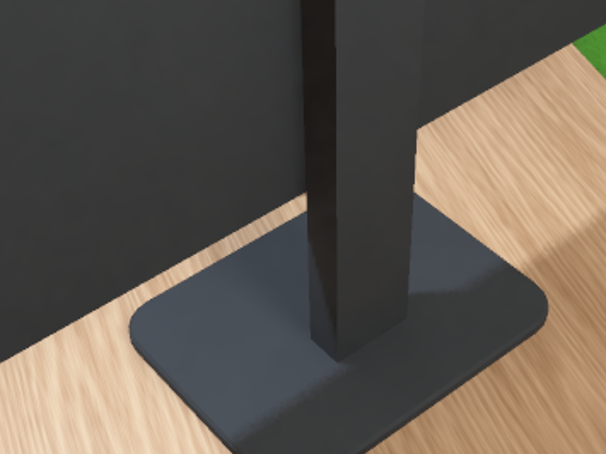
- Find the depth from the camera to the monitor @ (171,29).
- about 50.9 cm
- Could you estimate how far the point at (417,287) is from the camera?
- about 74.0 cm
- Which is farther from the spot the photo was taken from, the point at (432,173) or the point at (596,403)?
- the point at (432,173)
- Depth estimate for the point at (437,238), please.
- about 77.1 cm
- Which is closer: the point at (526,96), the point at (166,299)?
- the point at (166,299)
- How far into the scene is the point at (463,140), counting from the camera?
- about 85.7 cm
